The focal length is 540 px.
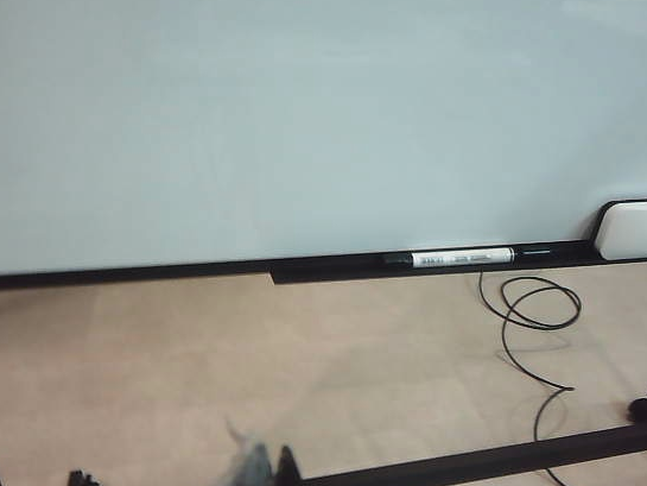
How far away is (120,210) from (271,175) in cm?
13.1

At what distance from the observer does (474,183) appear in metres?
0.511

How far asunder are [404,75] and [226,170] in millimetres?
167

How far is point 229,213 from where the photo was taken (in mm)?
478

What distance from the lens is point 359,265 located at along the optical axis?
519 mm

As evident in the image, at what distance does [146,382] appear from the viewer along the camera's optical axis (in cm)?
128.8

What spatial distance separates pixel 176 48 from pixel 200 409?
3.266 ft

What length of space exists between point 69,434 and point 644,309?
1594 mm

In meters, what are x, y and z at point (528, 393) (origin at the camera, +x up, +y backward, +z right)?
(-0.366, -1.309, 0.498)

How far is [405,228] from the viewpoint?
1.715ft

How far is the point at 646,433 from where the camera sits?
2.678 feet

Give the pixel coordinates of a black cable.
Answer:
[531, 320]

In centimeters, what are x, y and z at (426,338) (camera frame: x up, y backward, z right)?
(-25.9, -146.6, 28.2)

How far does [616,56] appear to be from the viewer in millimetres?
471

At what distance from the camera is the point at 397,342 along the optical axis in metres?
1.442

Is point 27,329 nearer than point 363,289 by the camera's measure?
Yes

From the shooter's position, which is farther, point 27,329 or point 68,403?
point 27,329

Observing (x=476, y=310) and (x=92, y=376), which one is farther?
(x=476, y=310)
